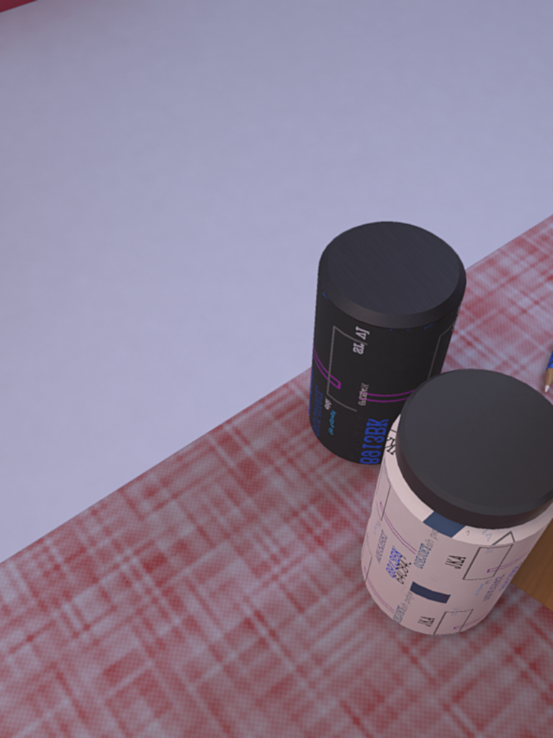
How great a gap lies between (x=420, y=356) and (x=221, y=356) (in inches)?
52.54

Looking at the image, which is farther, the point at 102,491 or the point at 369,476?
the point at 102,491

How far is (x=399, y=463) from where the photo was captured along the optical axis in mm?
276

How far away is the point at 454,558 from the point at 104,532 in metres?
0.19

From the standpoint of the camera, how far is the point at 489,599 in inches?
12.66

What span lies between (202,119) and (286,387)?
1905mm

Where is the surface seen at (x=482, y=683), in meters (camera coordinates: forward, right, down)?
(0.341, 0.094, 0.143)

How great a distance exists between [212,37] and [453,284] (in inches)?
94.44

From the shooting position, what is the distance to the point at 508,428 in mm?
273

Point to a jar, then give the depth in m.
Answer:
(459,499), 0.256 m

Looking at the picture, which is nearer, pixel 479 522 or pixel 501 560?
pixel 479 522

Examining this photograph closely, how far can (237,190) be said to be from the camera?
78.46 inches

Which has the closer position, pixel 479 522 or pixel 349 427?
pixel 479 522

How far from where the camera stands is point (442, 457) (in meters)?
0.27

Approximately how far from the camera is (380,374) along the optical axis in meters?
0.34

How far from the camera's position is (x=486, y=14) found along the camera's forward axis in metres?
2.55

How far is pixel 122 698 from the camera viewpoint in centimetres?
33.6

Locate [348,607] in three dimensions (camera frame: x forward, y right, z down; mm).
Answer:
(362, 35, 115)
